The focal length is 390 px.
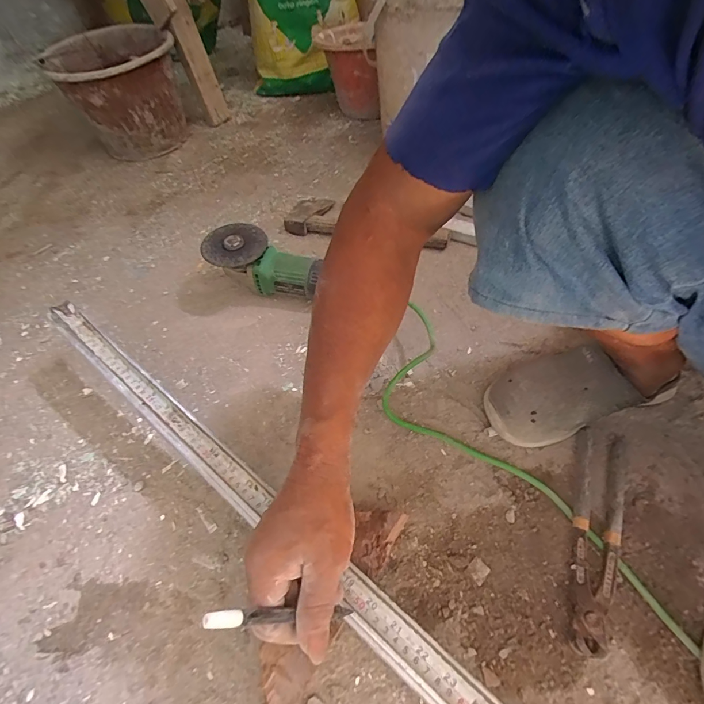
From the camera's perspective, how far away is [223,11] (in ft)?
4.041

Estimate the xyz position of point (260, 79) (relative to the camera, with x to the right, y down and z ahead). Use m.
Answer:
(-0.272, -0.811, 1.146)

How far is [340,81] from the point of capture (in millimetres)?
911

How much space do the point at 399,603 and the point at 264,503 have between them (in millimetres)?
160

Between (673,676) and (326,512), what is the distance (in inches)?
13.49

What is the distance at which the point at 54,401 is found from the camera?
20.71 inches

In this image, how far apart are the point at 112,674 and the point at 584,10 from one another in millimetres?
560

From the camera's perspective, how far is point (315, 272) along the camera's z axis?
57.8cm

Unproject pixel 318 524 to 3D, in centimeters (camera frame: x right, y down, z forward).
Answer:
(-2.3, 12.1, 27.1)

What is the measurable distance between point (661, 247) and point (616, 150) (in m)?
0.064

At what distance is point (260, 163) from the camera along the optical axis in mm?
886

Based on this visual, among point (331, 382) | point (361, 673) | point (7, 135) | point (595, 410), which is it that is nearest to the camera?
point (331, 382)

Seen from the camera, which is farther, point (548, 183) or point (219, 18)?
point (219, 18)

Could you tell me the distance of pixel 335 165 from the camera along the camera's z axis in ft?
2.842

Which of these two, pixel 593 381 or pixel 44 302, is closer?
pixel 593 381

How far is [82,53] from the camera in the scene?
774 mm

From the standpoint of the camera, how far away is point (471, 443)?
1.520ft

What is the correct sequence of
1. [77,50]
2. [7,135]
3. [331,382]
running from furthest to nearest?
[7,135]
[77,50]
[331,382]

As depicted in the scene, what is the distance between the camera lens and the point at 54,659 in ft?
1.149

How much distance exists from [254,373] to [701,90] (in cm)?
49.1

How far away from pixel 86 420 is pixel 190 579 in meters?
0.263

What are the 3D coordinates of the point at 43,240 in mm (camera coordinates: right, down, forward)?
(-592, -213, 740)

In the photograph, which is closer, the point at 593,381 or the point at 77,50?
the point at 593,381
